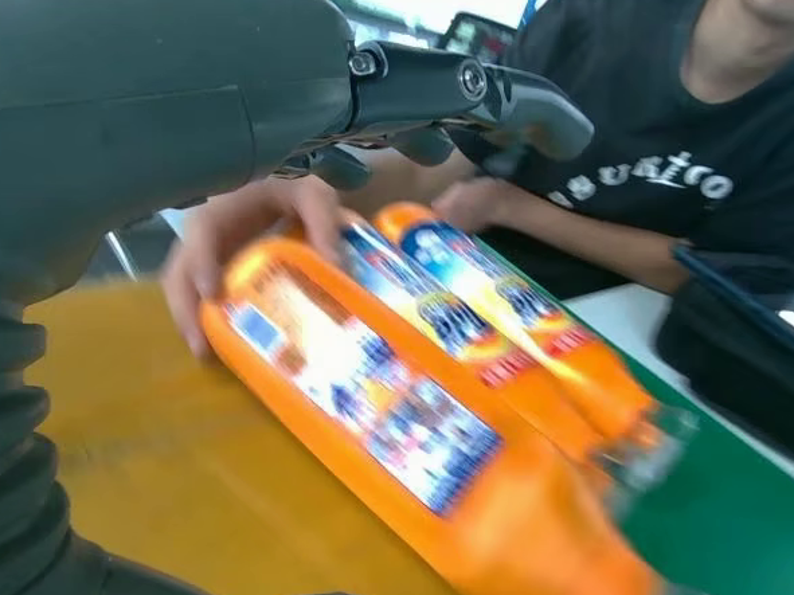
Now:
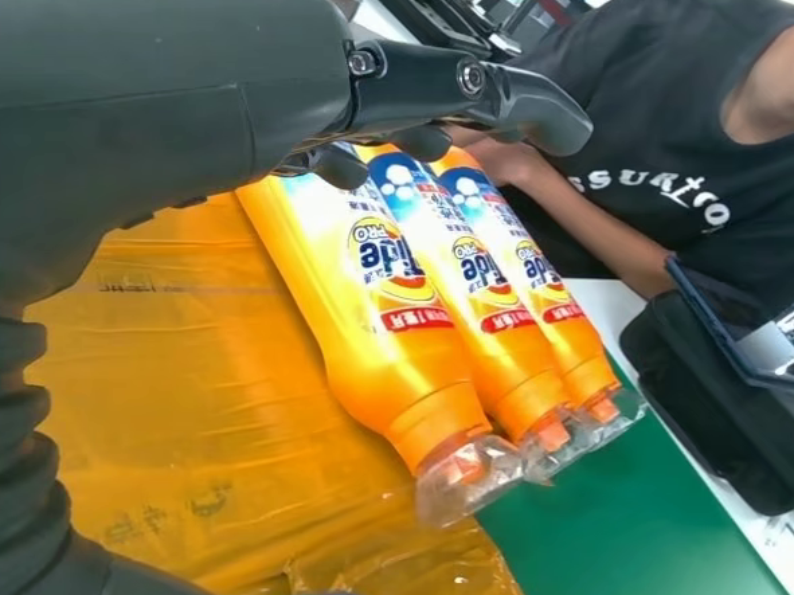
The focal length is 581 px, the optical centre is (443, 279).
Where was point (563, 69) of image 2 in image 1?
hidden
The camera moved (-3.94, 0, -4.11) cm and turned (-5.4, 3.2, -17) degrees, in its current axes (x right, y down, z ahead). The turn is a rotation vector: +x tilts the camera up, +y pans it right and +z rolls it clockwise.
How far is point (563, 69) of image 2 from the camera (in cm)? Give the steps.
Match in image 1: hidden, so can't triangulate
Depth by eye ≈ 76.1 cm
